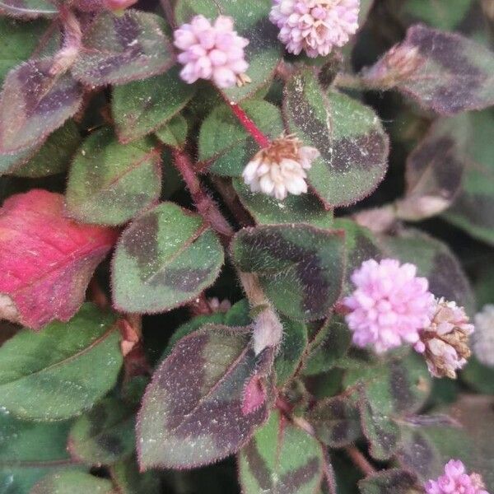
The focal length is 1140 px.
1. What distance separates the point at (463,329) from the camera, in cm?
Maybe 12.3 cm.
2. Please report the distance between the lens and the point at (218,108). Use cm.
Somewhere near 12.6 cm.
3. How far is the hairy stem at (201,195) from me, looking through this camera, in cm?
Approximately 12.7 cm.
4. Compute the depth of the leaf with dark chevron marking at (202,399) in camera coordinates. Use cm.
11.8 cm from the camera.
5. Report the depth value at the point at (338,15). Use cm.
Depth: 12.1 cm.
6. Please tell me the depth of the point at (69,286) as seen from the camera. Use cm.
It's 12.4 cm away.
